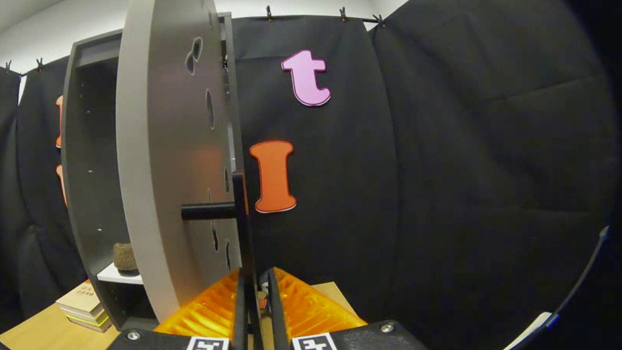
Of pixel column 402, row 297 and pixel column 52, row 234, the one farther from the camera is pixel column 402, row 297.
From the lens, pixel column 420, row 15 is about 81.5 centimeters away.
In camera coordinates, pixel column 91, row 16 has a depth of 66.2 centimeters.
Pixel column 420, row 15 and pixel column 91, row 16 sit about 162.5 centimeters from each other.
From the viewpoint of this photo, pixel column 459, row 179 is 83.8 centimeters away.
